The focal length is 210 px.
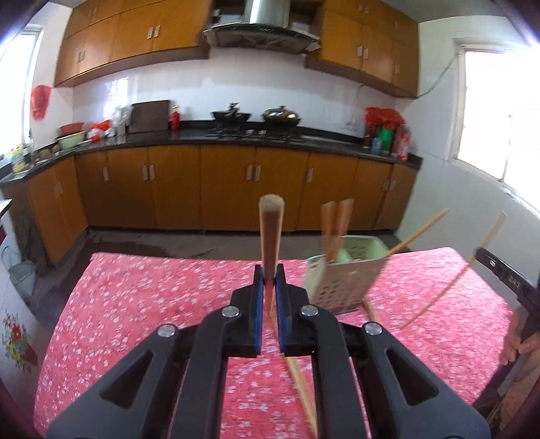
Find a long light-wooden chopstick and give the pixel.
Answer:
(271,236)

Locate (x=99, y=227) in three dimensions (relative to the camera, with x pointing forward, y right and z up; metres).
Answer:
(1.412, -1.525, -0.058)

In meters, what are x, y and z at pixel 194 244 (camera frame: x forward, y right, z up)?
(1.493, -0.564, -0.179)

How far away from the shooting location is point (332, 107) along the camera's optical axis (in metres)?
1.76

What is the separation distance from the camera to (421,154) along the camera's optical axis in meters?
1.52

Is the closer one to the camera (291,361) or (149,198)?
(291,361)

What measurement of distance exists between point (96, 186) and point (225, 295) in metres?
1.63

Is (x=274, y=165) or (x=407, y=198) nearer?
(x=274, y=165)

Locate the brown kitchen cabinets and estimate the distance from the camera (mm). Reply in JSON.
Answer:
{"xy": [219, 188], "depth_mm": 1426}

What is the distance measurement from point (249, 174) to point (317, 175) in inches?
19.60

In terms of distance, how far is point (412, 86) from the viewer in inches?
52.66

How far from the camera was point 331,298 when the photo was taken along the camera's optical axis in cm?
32.3

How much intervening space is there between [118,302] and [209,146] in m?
1.17

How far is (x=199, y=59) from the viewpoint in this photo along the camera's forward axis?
1363 mm

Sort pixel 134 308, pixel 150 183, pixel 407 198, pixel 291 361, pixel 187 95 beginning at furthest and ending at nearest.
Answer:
1. pixel 407 198
2. pixel 187 95
3. pixel 150 183
4. pixel 134 308
5. pixel 291 361

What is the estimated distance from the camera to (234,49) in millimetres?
1370

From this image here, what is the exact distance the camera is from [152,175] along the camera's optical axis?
4.227 ft

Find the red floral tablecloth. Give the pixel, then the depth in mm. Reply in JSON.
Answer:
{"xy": [135, 304], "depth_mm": 304}

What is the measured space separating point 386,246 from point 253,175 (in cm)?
137.8

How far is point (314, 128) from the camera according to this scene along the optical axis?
1.85m
